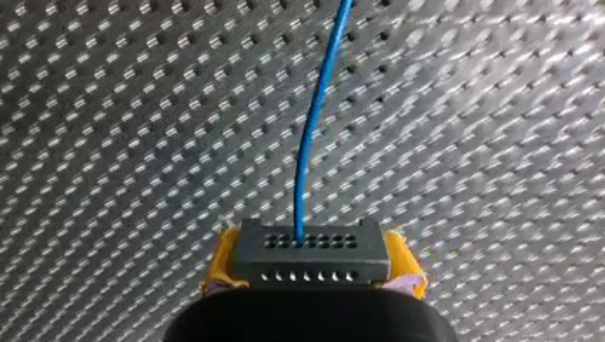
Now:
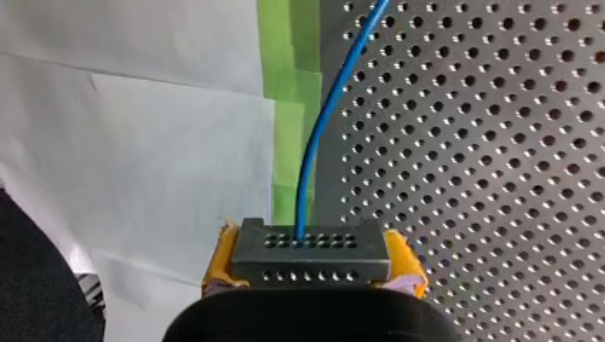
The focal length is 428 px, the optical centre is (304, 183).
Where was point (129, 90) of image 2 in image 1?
out of view
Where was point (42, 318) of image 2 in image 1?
out of view
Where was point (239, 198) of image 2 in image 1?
out of view
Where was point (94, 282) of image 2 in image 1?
out of view
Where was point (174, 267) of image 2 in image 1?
out of view
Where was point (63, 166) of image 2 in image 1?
out of view
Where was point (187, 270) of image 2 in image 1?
out of view
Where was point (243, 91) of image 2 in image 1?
out of view
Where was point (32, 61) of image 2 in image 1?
out of view
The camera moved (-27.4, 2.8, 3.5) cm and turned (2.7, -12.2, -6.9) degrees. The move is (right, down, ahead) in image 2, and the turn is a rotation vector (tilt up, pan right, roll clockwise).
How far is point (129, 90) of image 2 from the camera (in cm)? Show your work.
Same point in image 1: out of view, so can't triangulate
Depth ≈ 41.8 cm
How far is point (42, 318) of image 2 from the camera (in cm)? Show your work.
Same point in image 1: out of view, so can't triangulate
Depth ≈ 54.4 cm
